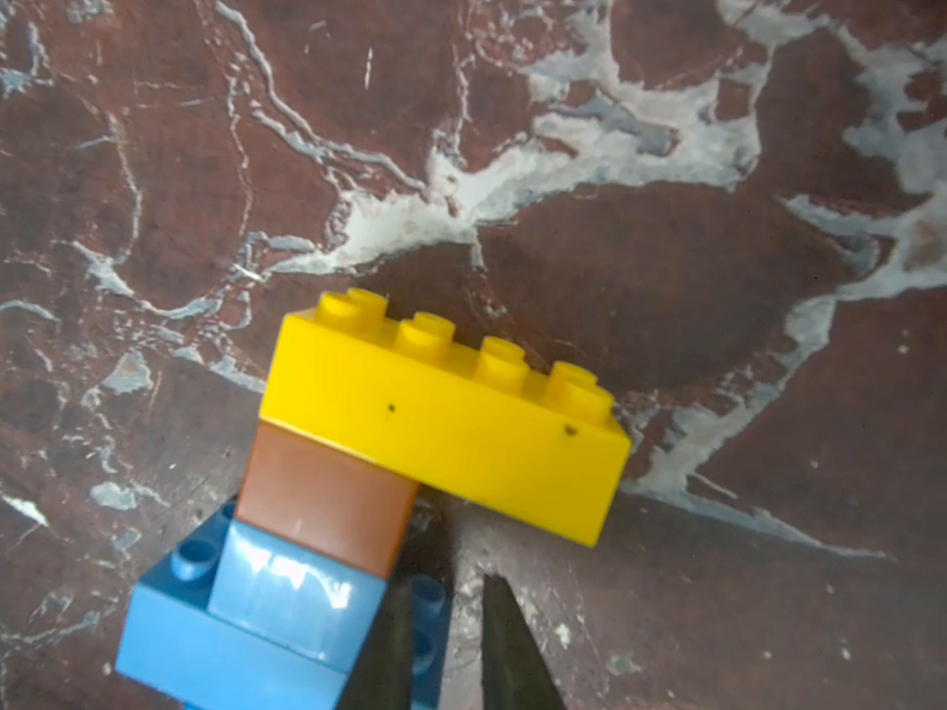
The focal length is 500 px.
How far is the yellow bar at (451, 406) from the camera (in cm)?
8.9
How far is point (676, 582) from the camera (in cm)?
11.6
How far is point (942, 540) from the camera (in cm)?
10.9
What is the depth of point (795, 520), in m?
0.11
